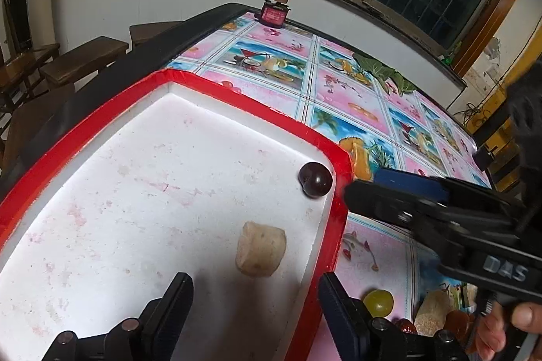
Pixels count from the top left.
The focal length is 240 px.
Operator: If the photo were flipped upside down, which of the dark round fruit located at x=316, y=179 or the green fruit located at x=379, y=300 would end up nearer the top edge?
Robot: the green fruit
Operator: Which side should I shove the green fruit located at x=379, y=300 from, left or right, so it slides out of the frame across the more distant side edge?
Robot: right
Operator: If the green fruit located at x=379, y=300 were pushed a little toward the right edge of the frame, would it get farther from the centre?
Robot: yes
